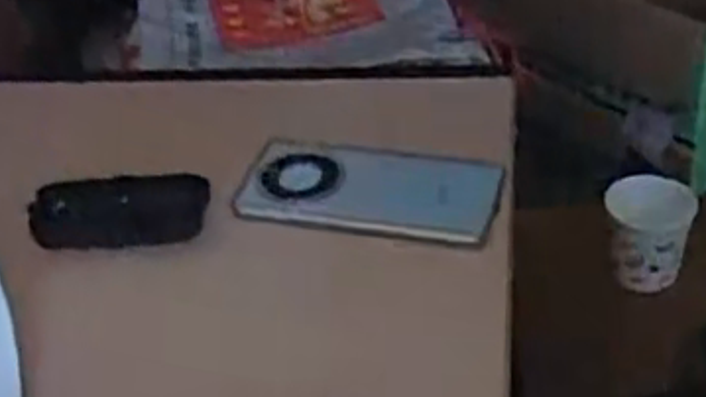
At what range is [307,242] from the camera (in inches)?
27.60

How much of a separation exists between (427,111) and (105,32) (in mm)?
504

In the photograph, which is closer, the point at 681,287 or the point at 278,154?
the point at 278,154

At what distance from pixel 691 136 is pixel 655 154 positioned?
0.056 metres

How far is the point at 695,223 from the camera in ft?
2.962

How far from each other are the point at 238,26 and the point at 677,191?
535mm

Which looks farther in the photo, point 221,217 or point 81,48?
point 81,48

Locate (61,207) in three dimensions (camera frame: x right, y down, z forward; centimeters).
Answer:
(-18.3, 0.6, 70.8)

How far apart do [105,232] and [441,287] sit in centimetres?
21.3

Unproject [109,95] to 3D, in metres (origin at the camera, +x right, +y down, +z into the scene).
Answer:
(-0.193, -0.082, 0.887)

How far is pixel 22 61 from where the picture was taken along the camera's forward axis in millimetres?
1291

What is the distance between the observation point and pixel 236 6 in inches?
48.21

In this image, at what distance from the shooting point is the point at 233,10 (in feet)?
4.027

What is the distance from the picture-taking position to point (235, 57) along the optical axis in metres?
1.260

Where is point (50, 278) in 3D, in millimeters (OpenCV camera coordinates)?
(-186, 49, 694)

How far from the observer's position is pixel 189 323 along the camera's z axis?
2.329 ft

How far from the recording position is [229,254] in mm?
709

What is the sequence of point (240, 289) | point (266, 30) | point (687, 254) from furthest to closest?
point (266, 30) > point (687, 254) > point (240, 289)

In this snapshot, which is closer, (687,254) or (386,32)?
(687,254)

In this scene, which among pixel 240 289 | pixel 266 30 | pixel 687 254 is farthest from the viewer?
pixel 266 30

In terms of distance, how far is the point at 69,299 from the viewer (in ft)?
2.265

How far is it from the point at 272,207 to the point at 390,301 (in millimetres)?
95
